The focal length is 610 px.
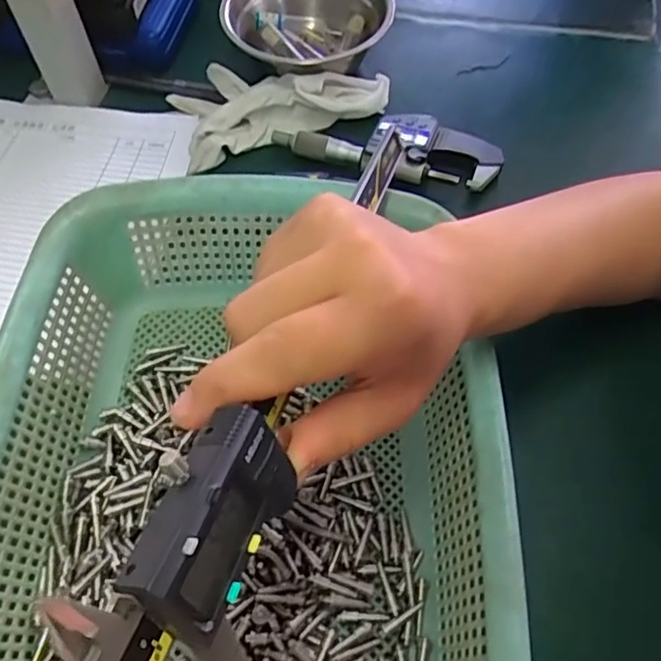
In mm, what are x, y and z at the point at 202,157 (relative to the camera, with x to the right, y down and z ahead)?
(-91, -123, 431)

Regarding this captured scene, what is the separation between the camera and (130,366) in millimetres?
346

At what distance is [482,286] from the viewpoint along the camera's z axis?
0.247 meters

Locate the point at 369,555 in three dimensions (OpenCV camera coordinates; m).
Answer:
(0.020, 0.111, 0.302)

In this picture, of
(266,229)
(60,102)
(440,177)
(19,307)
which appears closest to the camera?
(19,307)

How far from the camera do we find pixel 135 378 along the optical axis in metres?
0.339

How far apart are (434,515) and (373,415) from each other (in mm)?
120

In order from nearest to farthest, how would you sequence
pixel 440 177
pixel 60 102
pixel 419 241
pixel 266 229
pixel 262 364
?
pixel 262 364 → pixel 419 241 → pixel 266 229 → pixel 440 177 → pixel 60 102

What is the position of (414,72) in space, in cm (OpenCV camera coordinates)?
(6.7, -20.6, 48.5)

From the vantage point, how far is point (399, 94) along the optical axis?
1.580ft

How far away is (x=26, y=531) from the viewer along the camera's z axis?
27.4 centimetres

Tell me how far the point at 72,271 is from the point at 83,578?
0.490 ft

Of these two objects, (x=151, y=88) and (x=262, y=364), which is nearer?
(x=262, y=364)

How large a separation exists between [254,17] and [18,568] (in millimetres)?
409

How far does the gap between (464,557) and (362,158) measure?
0.263 m

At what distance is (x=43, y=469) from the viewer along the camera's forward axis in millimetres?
289

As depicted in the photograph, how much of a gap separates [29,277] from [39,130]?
21.9 cm

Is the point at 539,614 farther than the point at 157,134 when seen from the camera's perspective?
No

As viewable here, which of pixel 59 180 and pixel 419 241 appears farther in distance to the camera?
pixel 59 180

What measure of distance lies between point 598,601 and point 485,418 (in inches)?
4.71

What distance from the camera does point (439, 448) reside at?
0.310 metres

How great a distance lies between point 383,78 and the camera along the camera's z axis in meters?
0.445

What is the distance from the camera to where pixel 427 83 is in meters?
0.488
